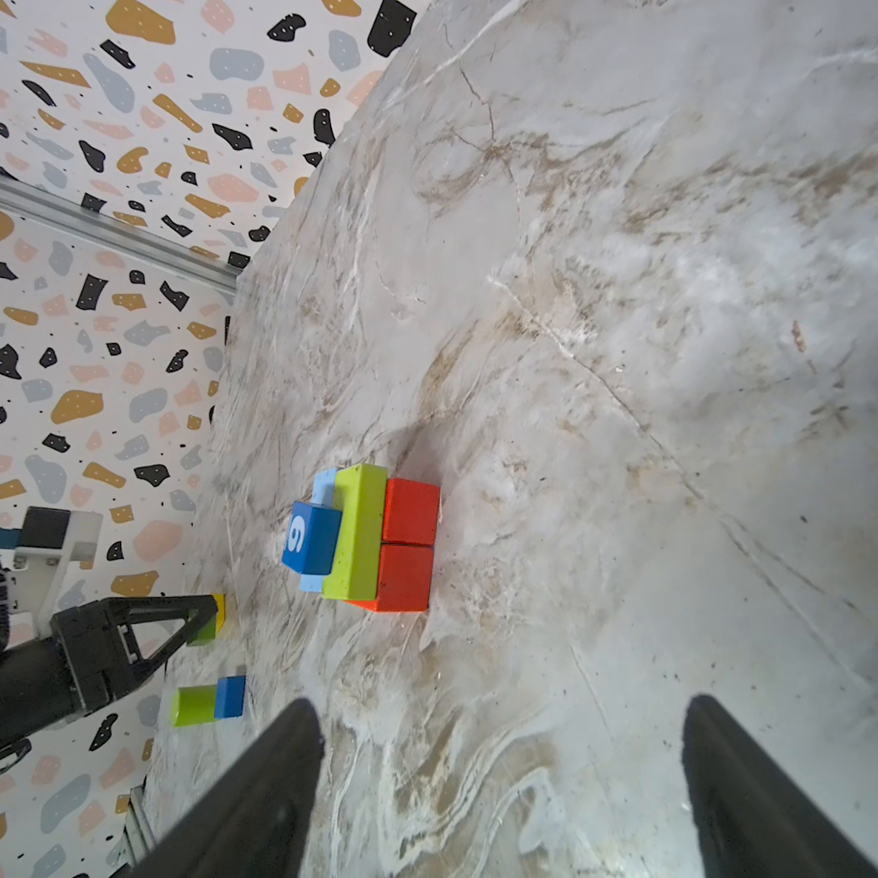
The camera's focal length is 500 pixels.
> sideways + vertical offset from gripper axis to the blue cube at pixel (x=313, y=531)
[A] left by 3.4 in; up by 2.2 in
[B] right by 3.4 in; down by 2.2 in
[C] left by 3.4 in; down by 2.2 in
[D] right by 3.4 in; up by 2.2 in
[C]
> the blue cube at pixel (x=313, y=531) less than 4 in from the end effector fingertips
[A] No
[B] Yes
[A]
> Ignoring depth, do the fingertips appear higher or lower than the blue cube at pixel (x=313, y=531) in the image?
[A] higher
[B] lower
[B]
